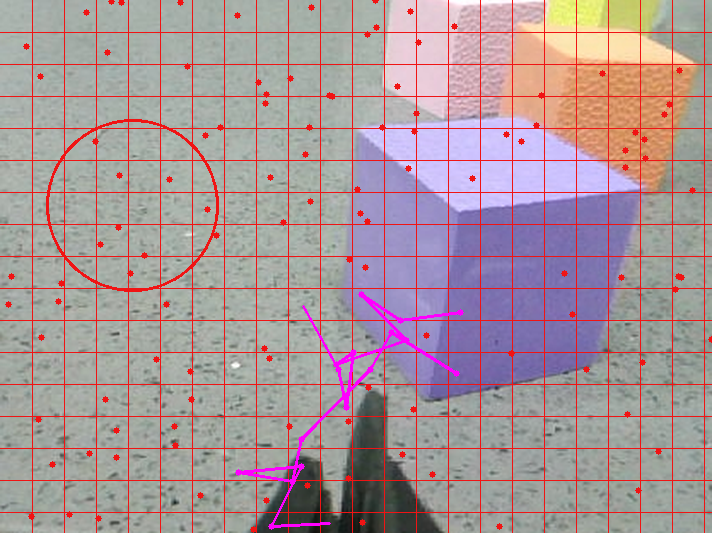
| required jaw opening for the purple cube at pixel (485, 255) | 8.4 cm |
